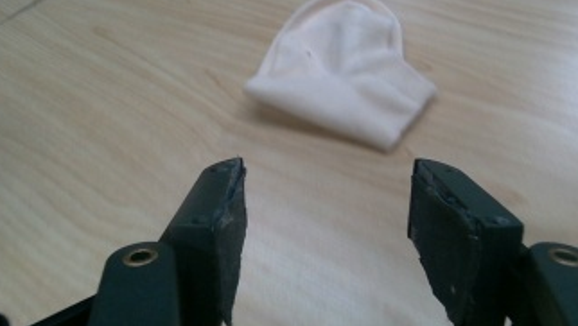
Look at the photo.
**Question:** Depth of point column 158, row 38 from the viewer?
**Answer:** 11 in.

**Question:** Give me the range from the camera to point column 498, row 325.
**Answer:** 3 in.

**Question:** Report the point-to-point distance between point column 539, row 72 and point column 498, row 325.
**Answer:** 7 in.

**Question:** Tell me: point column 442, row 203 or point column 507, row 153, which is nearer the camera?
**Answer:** Point column 442, row 203.

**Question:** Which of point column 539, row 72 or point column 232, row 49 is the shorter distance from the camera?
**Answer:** Point column 539, row 72.

